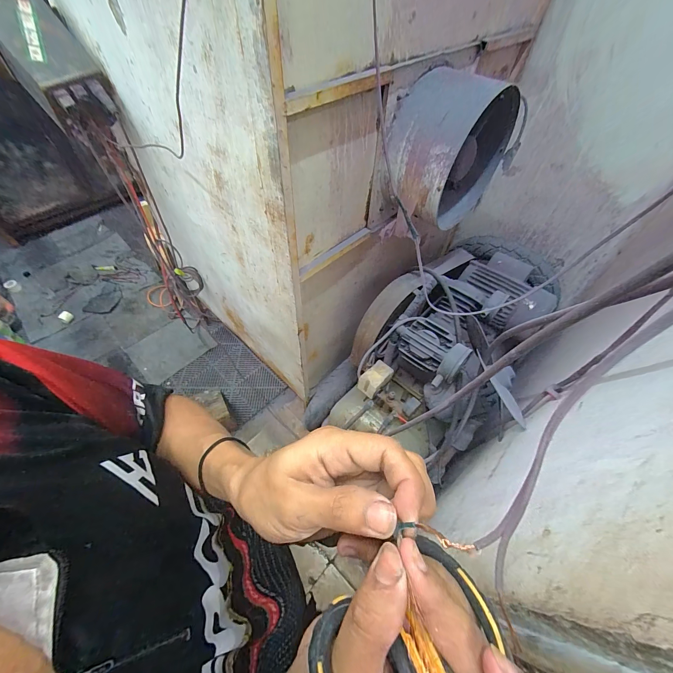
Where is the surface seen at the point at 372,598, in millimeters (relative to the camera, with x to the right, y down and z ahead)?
(16, 119, 136)

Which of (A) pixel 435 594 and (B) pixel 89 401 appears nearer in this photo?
(A) pixel 435 594

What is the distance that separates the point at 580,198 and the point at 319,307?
988mm

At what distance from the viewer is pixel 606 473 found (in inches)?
12.24

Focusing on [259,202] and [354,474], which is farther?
[259,202]

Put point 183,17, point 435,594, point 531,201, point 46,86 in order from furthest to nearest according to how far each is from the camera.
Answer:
point 531,201 → point 46,86 → point 183,17 → point 435,594

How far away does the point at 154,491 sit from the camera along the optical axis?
21.9 cm

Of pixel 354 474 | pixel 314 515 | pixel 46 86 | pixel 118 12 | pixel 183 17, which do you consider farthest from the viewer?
pixel 46 86

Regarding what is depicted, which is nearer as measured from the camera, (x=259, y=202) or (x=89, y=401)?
(x=89, y=401)

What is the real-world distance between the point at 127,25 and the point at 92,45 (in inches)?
10.95

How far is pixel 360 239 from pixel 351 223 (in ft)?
0.162

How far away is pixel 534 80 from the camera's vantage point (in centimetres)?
89.5

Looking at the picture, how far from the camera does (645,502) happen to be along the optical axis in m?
0.244

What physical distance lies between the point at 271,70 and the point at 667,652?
630mm

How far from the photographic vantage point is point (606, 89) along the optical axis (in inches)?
33.99

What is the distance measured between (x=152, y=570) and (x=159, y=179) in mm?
1051

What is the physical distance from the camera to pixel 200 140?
618mm

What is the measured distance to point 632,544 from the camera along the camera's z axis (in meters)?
0.228

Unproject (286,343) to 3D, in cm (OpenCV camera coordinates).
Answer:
(-16.0, 2.3, 95.1)

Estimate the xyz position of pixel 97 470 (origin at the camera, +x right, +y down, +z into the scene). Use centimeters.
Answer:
(-15.3, 8.6, 19.2)

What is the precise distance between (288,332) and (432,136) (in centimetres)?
58.1

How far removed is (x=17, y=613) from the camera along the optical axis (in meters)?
0.121

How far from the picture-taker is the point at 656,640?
17.1 cm
